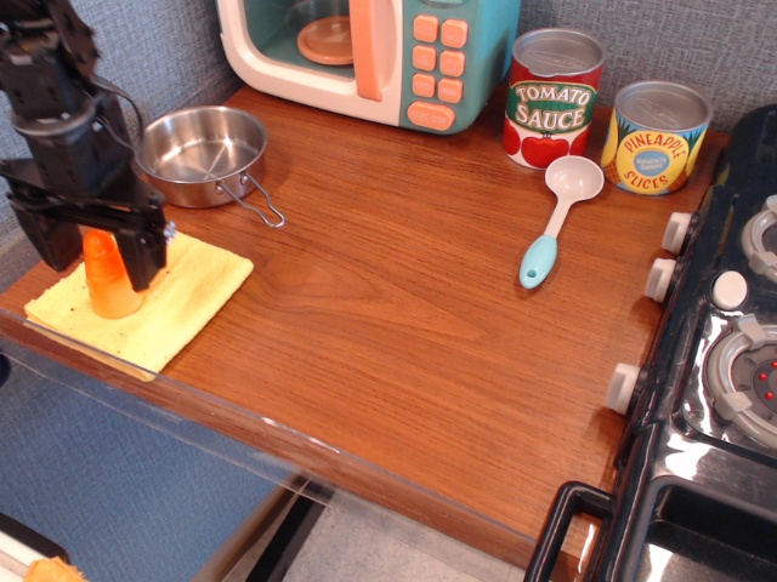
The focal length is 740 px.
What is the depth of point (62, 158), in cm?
37.4
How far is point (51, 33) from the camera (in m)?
0.352
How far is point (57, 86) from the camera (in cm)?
34.9
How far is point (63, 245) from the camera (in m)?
0.442
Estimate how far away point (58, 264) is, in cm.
44.1
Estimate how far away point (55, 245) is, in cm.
43.5
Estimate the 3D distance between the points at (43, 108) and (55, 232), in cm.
9.7
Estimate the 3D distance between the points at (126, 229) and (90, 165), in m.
0.038
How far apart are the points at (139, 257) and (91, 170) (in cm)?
5.2
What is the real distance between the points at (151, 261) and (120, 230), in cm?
3.6
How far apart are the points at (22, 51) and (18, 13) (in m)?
0.034
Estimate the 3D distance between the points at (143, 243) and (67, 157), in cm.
5.9
